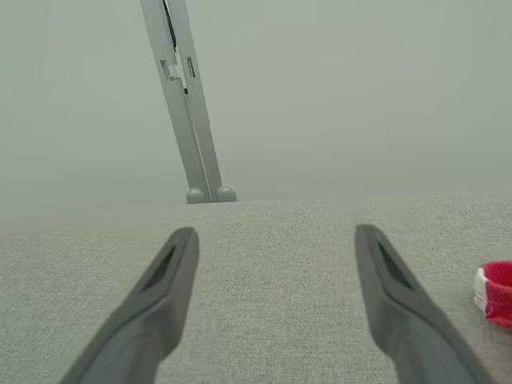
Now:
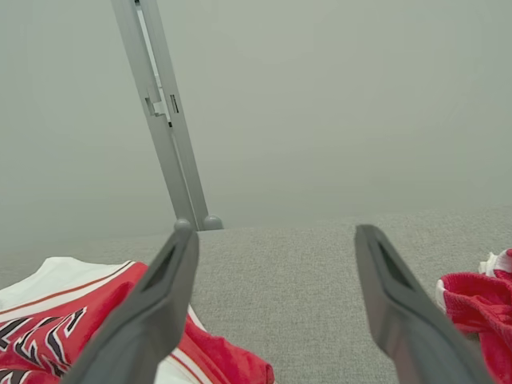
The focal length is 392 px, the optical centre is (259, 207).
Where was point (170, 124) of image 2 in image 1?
[185, 90]
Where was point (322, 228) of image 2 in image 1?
[345, 205]
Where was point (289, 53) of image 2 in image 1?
[315, 16]
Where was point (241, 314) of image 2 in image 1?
[259, 293]
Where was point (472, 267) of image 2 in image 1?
[511, 254]
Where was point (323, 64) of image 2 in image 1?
[351, 29]
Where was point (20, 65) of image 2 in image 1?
[31, 21]
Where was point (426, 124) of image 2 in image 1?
[456, 99]
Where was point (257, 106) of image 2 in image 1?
[277, 73]
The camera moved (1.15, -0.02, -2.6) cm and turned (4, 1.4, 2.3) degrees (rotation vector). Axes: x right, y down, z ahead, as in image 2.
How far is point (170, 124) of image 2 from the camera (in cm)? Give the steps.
Same point in image 1: (185, 90)
Lens distortion: small
Corrected for the turn = (185, 90) rotated by (-4, -1.4, -2.3) degrees = (172, 122)
Parallax in x = 172 - 170 = 2 px, too small to triangulate
Estimated depth ≈ 78.7 cm
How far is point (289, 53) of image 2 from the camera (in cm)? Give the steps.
Same point in image 1: (315, 16)
Lens distortion: small
Corrected for the turn = (315, 16) rotated by (-4, -1.4, -2.3) degrees = (297, 47)
Parallax in x = 297 - 289 = 8 px, too small to triangulate
Estimated depth ≈ 70.6 cm
